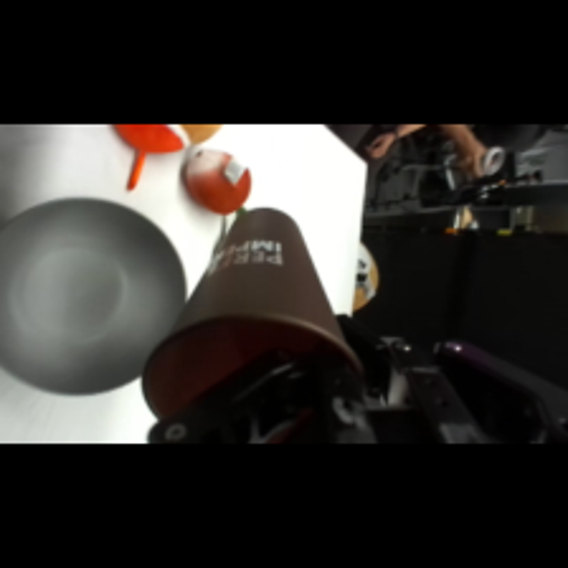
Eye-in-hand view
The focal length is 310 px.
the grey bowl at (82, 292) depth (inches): 12.3
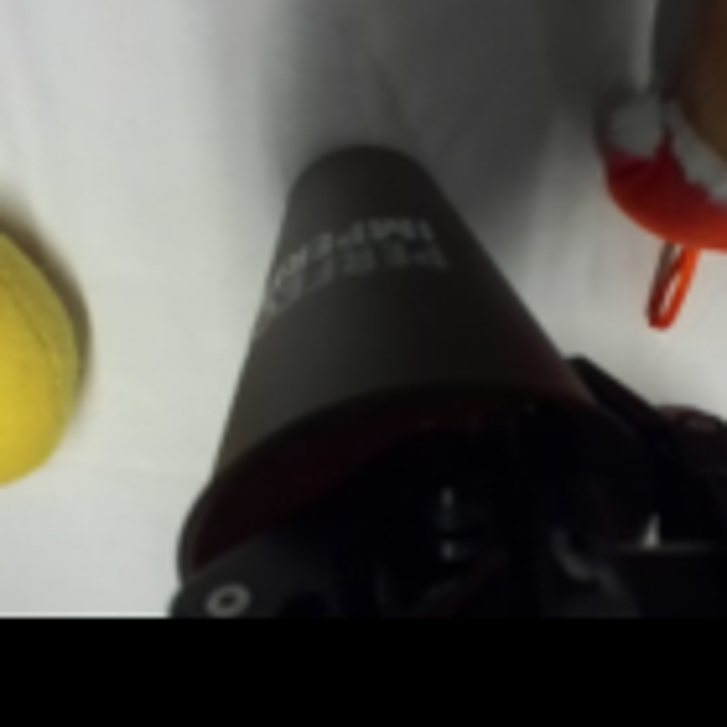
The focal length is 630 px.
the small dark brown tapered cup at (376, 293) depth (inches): 4.6
